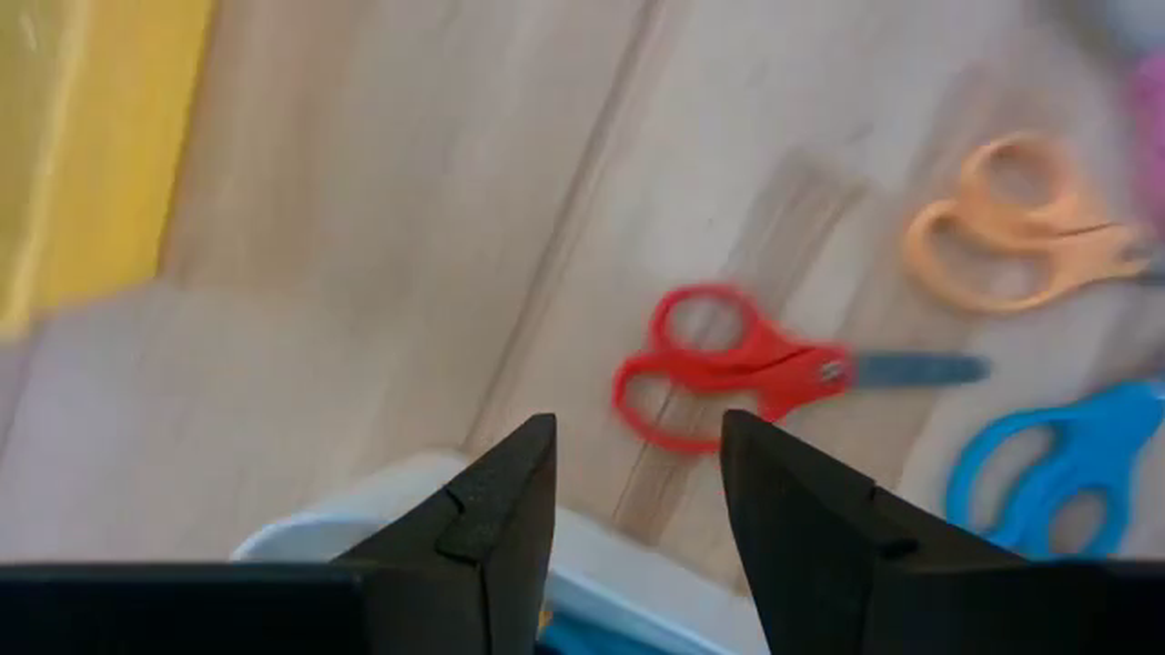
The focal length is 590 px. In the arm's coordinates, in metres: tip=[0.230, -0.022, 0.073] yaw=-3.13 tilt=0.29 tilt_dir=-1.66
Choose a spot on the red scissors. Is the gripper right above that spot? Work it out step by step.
Red scissors: at (794, 372)
Spot straight below the gripper: (612, 374)
Error right in the image ≈ 0.060 m
Error up in the image ≈ 0.000 m
Image right, in the arm's axes = (cos(yaw), sin(yaw)) = (cos(-3.13), sin(-3.13)) = (-1.000, -0.012)
Image up, in the arm's axes = (-sin(yaw), cos(yaw)) = (0.012, -1.000)
Move = error right · image right + error up · image up = 0.060 · (-1.000, -0.012) + 0.000 · (0.012, -1.000) = (-0.060, -0.001) m
Goal = tip + move = (0.230, -0.022) + (-0.060, -0.001) = (0.170, -0.023) m
Length of the move = √((-0.060)² + (-0.001)²) = 0.060 m
Lined up (within 0.02 m)? 0.060 ≥ 0.02, so no
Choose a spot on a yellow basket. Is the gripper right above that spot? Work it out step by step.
Yellow basket: at (75, 228)
Spot straight below the gripper: (612, 374)
Error right in the image ≈ -0.144 m
Error up in the image ≈ 0.046 m
Image right, in the arm's axes = (cos(yaw), sin(yaw)) = (cos(-3.13), sin(-3.13)) = (-1.000, -0.012)
Image up, in the arm's axes = (-sin(yaw), cos(yaw)) = (0.012, -1.000)
Move = error right · image right + error up · image up = -0.144 · (-1.000, -0.012) + 0.046 · (0.012, -1.000) = (0.145, -0.044) m
Goal = tip + move = (0.230, -0.022) + (0.145, -0.044) = (0.375, -0.066) m
Length of the move = √(0.145² + (-0.044)²) = 0.152 m
Lined up (within 0.02 m)? 0.152 ≥ 0.02, so no
